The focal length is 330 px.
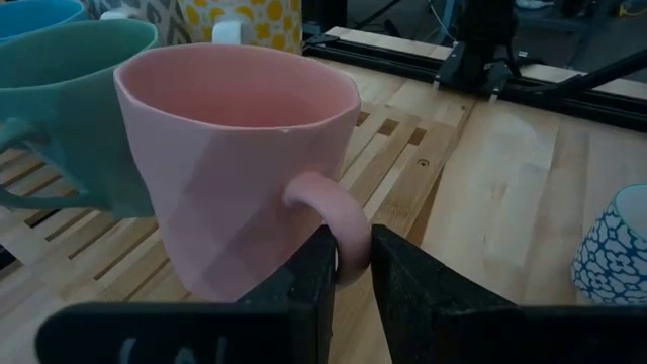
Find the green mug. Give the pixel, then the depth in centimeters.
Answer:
[66,111], 14.6 centimeters

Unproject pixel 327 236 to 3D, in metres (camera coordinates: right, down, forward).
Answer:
(0.000, 0.015, 0.094)

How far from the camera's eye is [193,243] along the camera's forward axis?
12.6 cm

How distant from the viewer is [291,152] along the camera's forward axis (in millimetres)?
104

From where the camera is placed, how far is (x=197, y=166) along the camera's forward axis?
3.94 inches

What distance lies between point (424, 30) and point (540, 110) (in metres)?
2.633

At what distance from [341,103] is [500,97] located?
1.892 feet

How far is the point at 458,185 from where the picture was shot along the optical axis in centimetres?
45.2

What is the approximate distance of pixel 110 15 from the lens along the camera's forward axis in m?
0.209

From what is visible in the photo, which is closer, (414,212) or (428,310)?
(428,310)

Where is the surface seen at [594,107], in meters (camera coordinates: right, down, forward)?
(0.468, -0.134, 0.562)

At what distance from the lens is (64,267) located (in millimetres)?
188

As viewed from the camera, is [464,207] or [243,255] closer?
[243,255]

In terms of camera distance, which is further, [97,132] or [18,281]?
[18,281]

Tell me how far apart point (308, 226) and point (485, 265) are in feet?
1.021

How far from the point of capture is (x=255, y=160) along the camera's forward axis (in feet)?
0.330

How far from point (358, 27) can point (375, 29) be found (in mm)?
156

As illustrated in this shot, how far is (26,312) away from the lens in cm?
33.6
